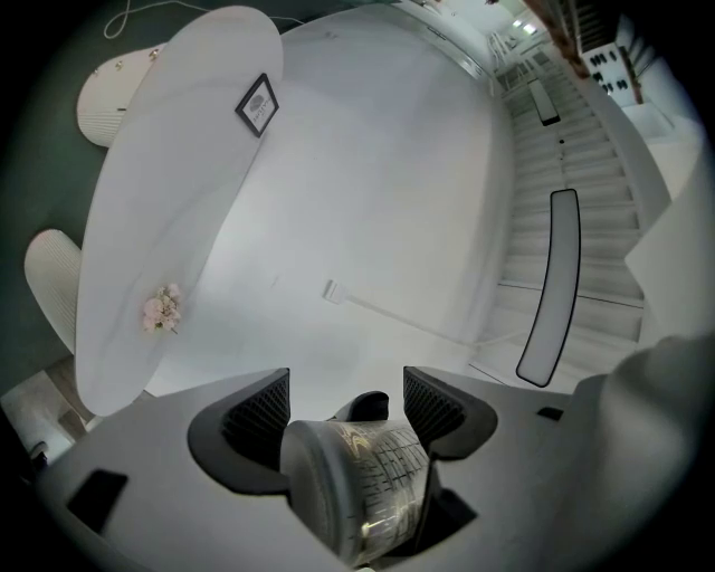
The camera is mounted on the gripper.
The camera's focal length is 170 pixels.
> I'd like the distance from the camera to point x=474, y=265. In inches, please. Round it. Say it as you would aloud.
thirty-four inches
> I'd like the distance from the camera to point x=377, y=275. In inches, please. Round it. Say it as you would aloud.
twenty-five inches
> I'd like the distance from the camera to point x=264, y=331. In inches, please. Round it. Say it as you would aloud.
twenty inches
> I'd like the distance from the camera to point x=378, y=207. In inches, please. Round it. Say it as you would aloud.
twenty-five inches
